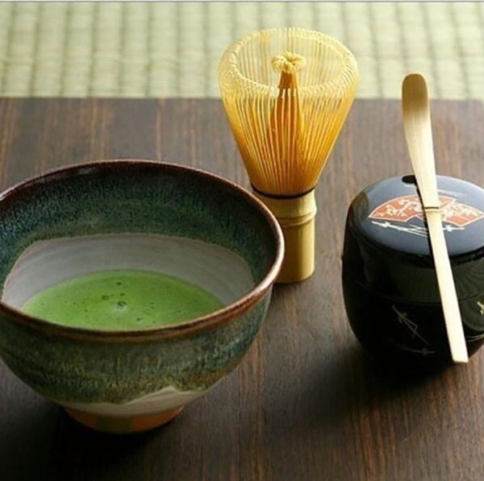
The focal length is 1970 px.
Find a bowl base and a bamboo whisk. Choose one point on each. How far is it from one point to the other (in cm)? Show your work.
Bowl base: pixel (123, 421), depth: about 84.0 cm
Bamboo whisk: pixel (289, 124), depth: about 91.1 cm
Offset across the image: about 14.9 cm
Depth offset = 91.1 - 84.0 = 7.1 cm
Straight-line distance = sqrt(offset across the image^2 + depth offset^2) = sqrt(14.9^2 + 7.1^2) = 16.5 cm
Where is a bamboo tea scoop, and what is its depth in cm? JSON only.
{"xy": [431, 204], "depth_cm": 87.6}
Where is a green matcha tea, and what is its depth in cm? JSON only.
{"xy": [122, 300], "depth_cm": 87.9}
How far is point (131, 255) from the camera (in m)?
0.907
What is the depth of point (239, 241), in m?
0.881
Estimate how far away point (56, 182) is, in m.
0.883
